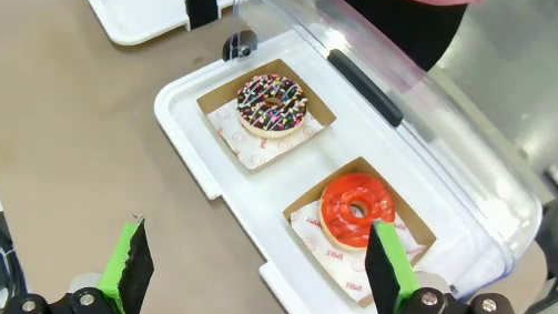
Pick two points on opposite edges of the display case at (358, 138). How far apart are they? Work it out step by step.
Physical size ≈ 26.5 cm
Edge pixels: (241, 225), (434, 83)
Size in pixels = √((434 - 241)² + (225 - 83)²) = 240 px
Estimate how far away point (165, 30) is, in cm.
62.4
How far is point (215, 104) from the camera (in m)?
0.549
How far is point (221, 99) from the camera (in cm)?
55.0
